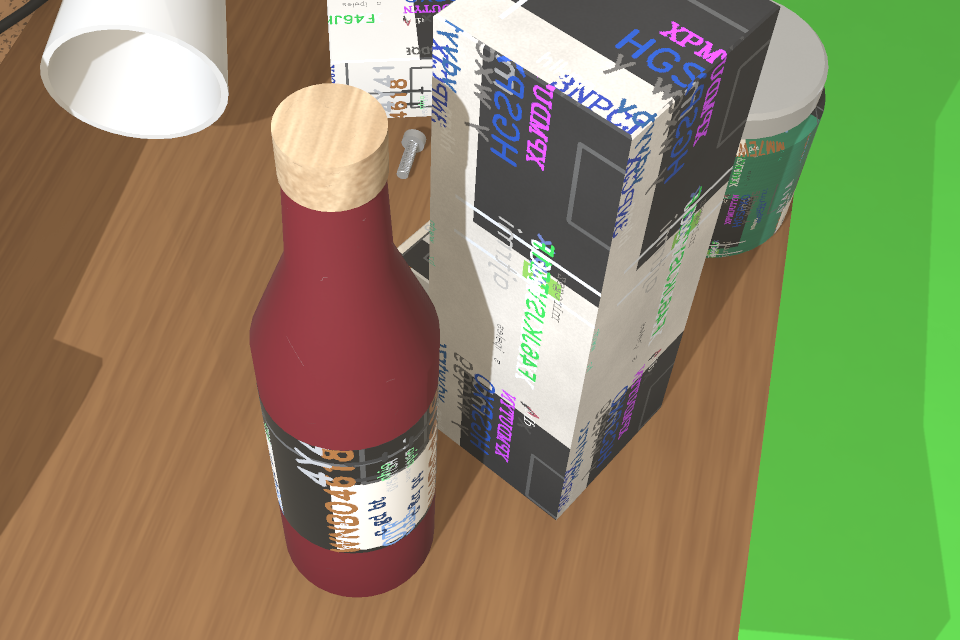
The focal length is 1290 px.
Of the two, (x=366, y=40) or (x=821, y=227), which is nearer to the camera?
(x=366, y=40)

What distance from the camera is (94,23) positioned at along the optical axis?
503 mm

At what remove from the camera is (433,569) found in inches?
20.05

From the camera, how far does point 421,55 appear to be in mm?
621

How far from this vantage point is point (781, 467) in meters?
1.370

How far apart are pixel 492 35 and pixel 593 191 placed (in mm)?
52

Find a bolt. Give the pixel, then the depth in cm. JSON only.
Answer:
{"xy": [411, 146], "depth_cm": 63.0}

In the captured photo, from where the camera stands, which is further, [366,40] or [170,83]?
[366,40]

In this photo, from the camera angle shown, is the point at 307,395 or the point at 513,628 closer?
the point at 307,395

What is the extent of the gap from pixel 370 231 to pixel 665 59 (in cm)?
9.6

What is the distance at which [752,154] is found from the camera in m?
0.544

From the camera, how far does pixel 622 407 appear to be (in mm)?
502

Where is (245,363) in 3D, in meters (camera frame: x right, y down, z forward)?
(-0.103, 0.019, 0.562)

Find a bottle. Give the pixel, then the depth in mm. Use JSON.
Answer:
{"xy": [346, 354], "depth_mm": 376}

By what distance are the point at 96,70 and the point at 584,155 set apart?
0.956 feet

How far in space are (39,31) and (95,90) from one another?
0.142 m

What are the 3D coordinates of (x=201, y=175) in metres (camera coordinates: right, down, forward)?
(-0.135, -0.070, 0.624)

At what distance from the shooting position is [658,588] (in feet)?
1.668

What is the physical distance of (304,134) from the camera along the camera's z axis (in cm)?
32.8
